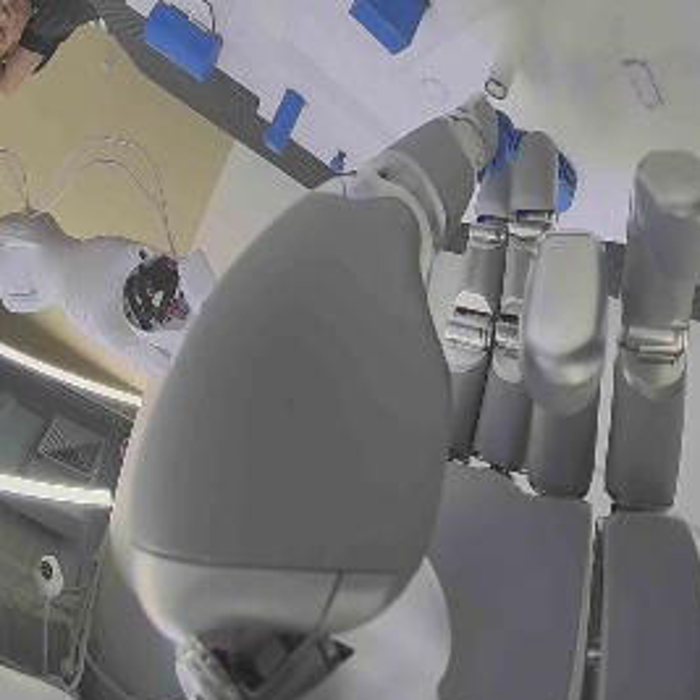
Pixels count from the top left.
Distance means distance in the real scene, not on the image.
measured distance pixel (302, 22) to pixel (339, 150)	0.149 m.
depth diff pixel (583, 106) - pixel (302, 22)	-0.053 m.
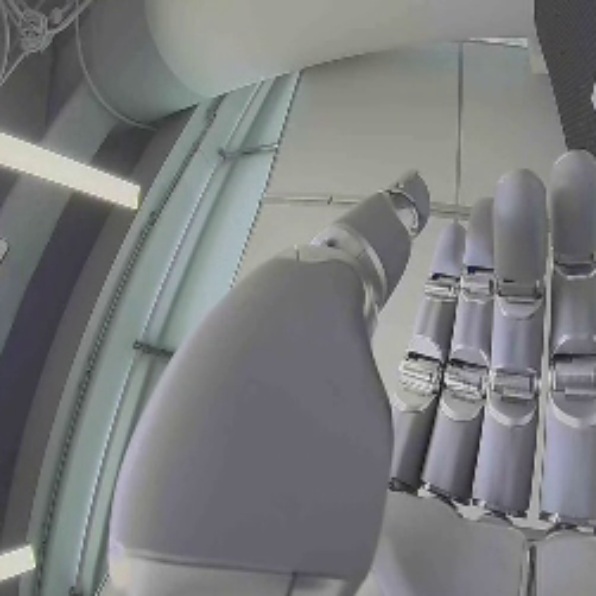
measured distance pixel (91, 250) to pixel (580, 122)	1.997 m.
